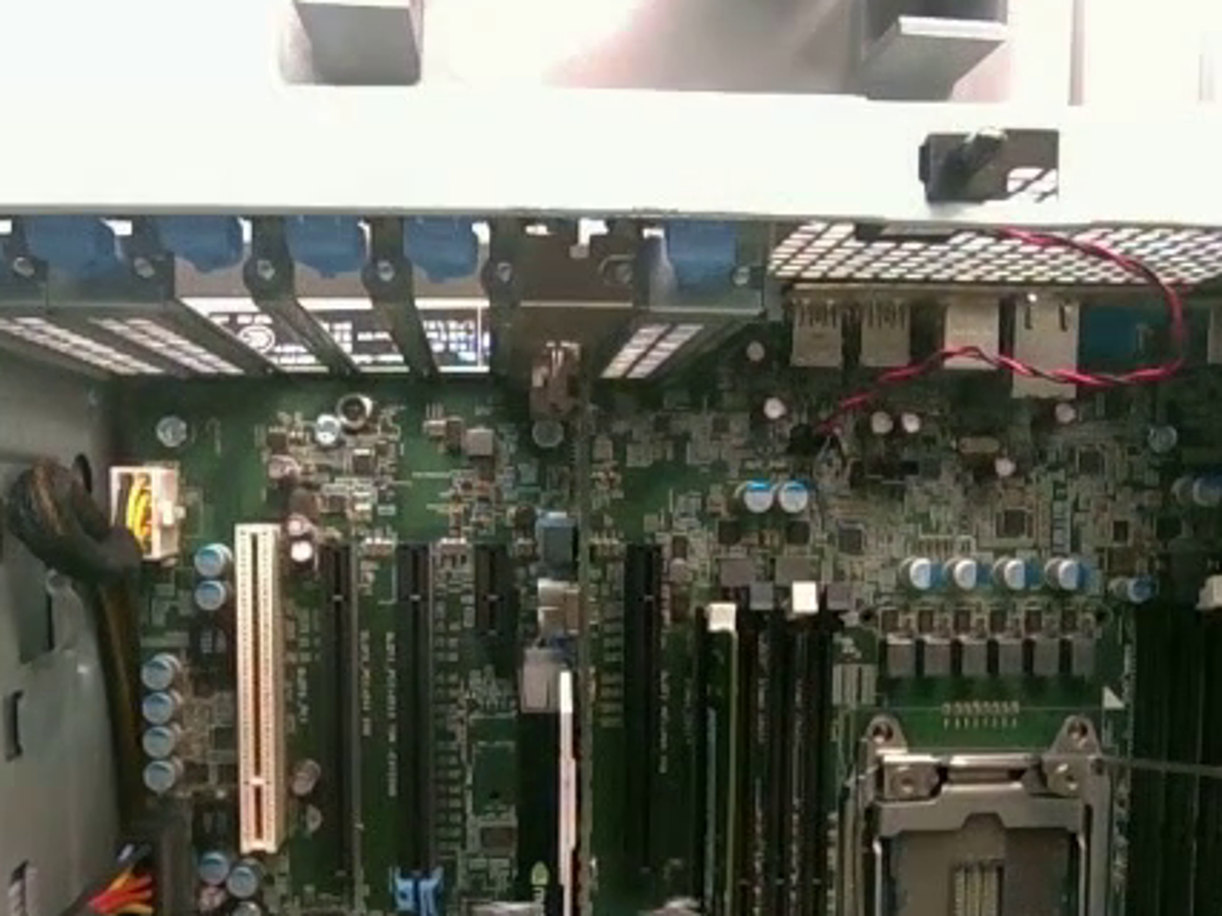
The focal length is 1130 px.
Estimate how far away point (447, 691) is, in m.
0.31
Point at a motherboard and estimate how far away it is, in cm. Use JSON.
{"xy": [880, 794], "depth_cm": 30.9}
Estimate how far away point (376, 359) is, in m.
0.27
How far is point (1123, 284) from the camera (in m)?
0.27
